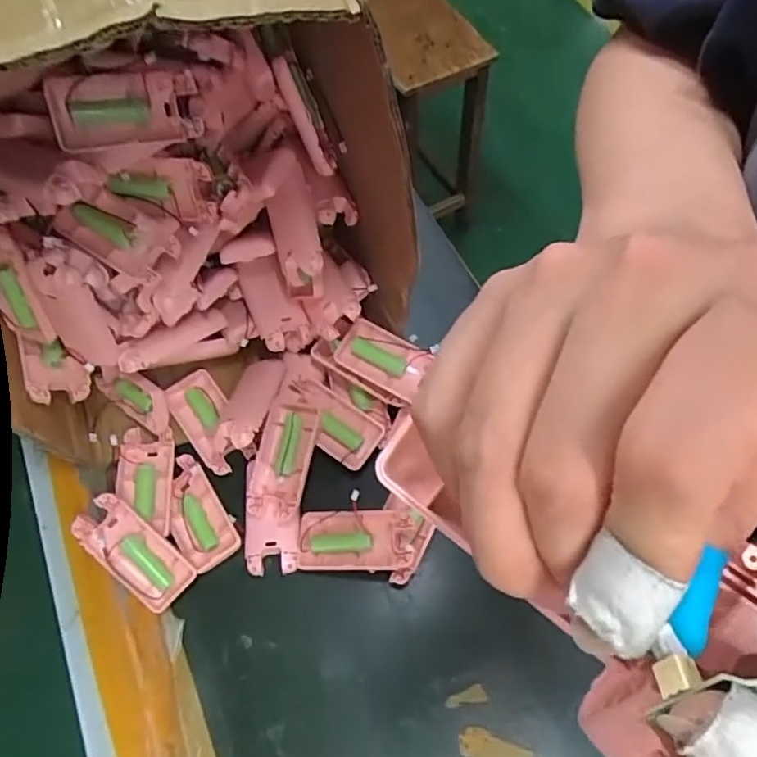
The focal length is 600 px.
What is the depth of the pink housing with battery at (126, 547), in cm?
46.2
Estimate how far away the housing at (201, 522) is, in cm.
50.1
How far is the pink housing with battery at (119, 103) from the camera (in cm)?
41.3
